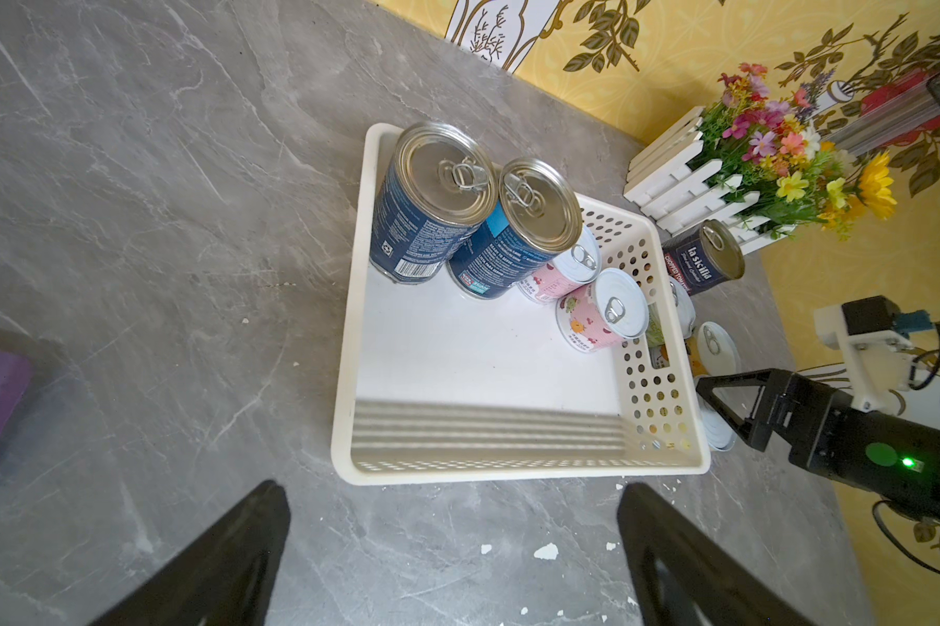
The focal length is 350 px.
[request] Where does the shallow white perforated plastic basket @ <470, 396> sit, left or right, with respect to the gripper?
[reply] My answer: right.
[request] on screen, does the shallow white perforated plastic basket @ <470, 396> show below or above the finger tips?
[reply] In the picture, the shallow white perforated plastic basket @ <470, 396> is above the finger tips.
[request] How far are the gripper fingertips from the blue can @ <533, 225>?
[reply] Estimated at 23.4 cm.
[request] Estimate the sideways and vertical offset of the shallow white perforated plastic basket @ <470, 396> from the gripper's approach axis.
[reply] It's 2.3 cm right and 13.8 cm down in the gripper's frame.
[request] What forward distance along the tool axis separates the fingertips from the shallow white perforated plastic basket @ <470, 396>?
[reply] 19.9 cm forward.
